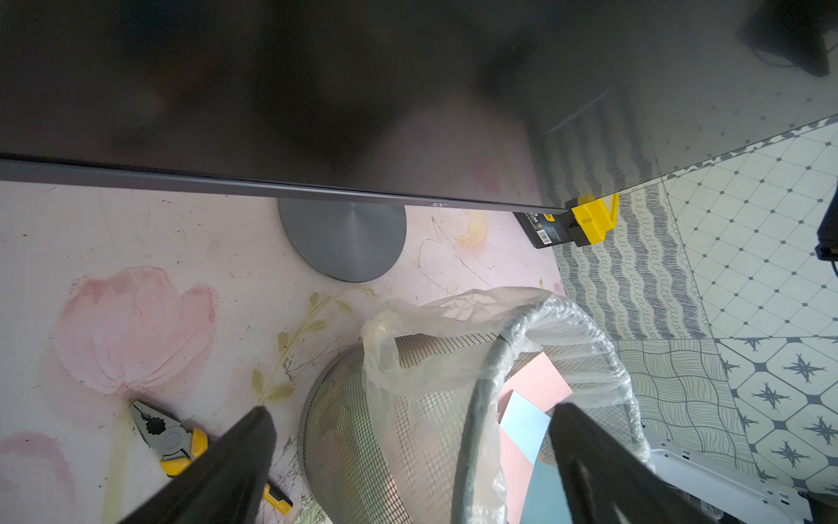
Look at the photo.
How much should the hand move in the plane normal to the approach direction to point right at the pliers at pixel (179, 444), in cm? 20.3 to the left / 16.4 down
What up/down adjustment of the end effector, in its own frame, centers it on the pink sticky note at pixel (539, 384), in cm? 13.3 down
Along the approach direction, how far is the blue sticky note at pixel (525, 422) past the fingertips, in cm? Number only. 11.1
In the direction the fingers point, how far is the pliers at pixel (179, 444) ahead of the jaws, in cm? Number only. 9.6
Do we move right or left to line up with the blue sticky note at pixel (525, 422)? right
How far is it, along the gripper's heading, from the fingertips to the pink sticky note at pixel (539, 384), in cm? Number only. 12.8
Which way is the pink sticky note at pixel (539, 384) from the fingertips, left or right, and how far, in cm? 11.6 to the right
